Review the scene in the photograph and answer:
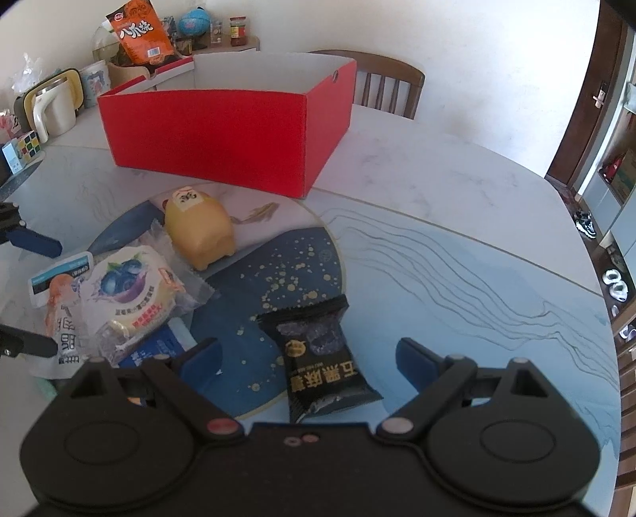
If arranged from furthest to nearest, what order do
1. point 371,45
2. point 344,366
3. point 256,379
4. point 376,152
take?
point 371,45
point 376,152
point 256,379
point 344,366

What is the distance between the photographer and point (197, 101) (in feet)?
0.727

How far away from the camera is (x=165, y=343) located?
6.57 inches

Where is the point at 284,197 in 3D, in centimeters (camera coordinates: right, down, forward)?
(-2.8, -7.5, 28.7)

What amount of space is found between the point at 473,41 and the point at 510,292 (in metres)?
1.002

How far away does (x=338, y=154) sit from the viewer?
1.149 feet

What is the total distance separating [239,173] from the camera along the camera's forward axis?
28.1 cm

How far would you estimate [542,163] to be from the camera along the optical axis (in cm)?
86.1

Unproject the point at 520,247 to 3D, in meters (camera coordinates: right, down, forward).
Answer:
(0.231, -0.027, 0.267)

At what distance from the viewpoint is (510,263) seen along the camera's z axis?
250 mm

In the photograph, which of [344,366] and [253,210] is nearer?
[344,366]

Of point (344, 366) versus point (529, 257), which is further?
point (529, 257)

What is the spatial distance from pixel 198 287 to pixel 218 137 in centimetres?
15.3

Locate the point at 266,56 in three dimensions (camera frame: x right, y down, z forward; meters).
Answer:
(-0.067, -0.320, 0.349)

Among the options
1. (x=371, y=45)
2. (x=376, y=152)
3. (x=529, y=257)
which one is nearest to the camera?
(x=529, y=257)

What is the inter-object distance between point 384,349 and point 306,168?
0.171 m

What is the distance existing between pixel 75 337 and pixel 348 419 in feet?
0.641

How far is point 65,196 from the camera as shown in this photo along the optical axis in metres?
0.288

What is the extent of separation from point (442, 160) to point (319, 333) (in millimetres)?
335

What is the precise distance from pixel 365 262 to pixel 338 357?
105mm

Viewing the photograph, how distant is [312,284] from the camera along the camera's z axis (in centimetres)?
22.1

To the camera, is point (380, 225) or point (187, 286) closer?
point (187, 286)

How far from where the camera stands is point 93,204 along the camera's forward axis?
27.5 centimetres
